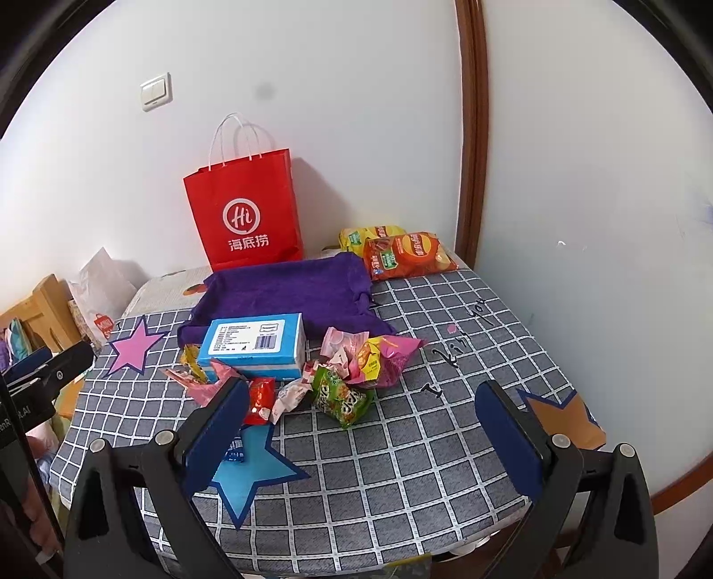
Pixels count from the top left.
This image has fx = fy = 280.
**Question:** closer one? the point at (208, 183) / the point at (428, 473)
Answer in JSON.
**Answer:** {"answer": "point at (428, 473)"}

**Question:** Say the depth of the point at (232, 474). Answer in cm. Answer in JSON.
**Answer:** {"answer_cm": 25.7}

**Question:** Using depth, how far is the point at (329, 168) from the point at (428, 473)? Answer in cm. Answer in JSON.
**Answer:** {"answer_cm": 65.4}

**Question:** What's the depth to the point at (540, 407)? Answer in cm. Answer in JSON.
**Answer:** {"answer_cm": 30.4}

**Question:** Compute the depth of the point at (329, 168) in camera coordinates. Answer in cm. Answer in JSON.
**Answer:** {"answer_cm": 61.7}

